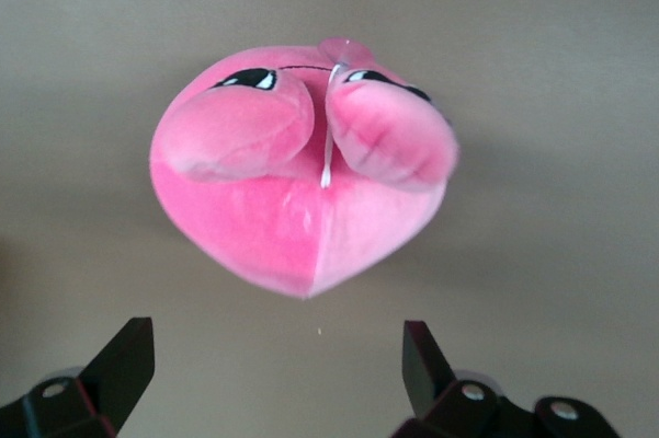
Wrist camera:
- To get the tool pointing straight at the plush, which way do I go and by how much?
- 0.7 inches right, then 2.2 inches up
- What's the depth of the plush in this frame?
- about 7.5 inches
